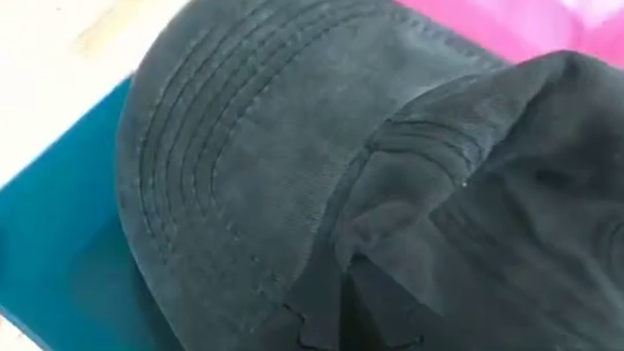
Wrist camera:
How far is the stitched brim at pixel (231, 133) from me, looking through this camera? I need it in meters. 0.127 m.
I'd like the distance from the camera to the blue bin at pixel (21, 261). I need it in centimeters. 12.3 cm.
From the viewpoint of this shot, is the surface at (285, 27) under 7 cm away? No.
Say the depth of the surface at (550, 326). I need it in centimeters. 12.7 cm.
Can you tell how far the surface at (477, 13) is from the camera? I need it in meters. 0.315 m.
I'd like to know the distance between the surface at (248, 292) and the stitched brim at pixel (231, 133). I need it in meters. 0.048 m.
